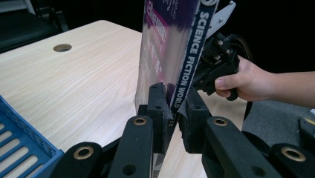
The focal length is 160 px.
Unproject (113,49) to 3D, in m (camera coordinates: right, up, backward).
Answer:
(-0.136, 0.123, -0.496)

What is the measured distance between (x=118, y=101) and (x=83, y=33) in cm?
35.1

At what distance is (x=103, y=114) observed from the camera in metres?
0.312

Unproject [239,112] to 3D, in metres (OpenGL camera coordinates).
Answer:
(0.180, -0.053, -0.353)

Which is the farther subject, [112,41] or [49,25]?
[49,25]

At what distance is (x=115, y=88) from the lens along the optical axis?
1.211ft

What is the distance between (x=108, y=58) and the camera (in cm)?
45.5

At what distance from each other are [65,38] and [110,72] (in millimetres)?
245

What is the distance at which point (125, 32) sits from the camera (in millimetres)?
590

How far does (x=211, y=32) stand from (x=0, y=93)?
1.385 ft

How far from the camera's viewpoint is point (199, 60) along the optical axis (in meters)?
0.291

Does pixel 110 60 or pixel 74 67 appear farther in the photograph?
pixel 110 60

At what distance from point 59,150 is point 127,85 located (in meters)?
0.233

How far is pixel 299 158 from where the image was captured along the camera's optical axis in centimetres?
5.1

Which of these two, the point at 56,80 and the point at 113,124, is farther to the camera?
the point at 56,80

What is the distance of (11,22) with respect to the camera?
101.1cm

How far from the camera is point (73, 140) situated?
26.7 centimetres
